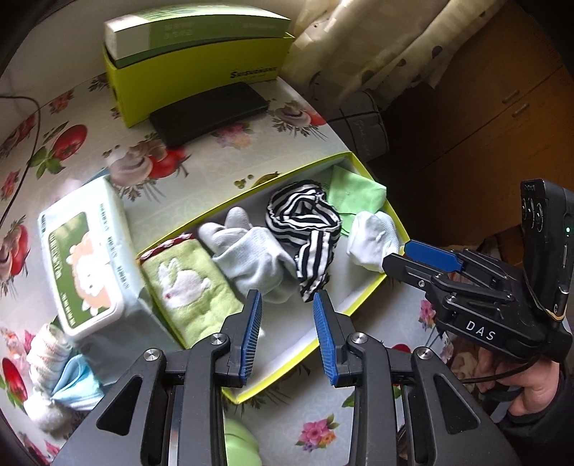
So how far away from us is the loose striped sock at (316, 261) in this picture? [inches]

7.1 inches

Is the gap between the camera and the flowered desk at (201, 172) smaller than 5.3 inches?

no

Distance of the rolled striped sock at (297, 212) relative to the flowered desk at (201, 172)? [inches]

4.7 inches

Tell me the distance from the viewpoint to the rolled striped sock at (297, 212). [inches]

8.8 inches

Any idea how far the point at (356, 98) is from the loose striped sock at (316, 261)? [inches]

25.6 inches

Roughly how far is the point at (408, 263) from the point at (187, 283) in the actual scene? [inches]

6.6 inches

